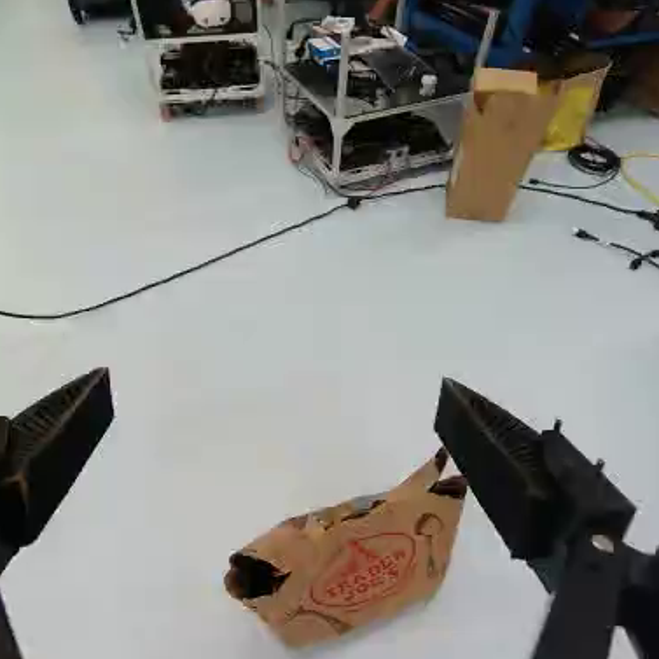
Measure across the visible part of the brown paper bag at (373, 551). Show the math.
Actual span: about 33.7 cm
Edges: (247, 606), (461, 514)
Span in pixels = sqrt((461 - 247)^2 + (606 - 514)^2) = 233 px
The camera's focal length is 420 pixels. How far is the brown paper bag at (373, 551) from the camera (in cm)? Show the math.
Distance from the camera = focal length * actual span / span in pixels = 420 * 33.7 / 233 = 60.7 cm
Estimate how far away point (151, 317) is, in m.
1.234
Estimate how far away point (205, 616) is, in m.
0.761
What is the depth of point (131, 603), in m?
0.774
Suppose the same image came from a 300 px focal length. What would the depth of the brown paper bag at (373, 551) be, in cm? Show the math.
Distance from the camera = focal length * actual span / span in pixels = 300 * 33.7 / 233 = 43.4 cm
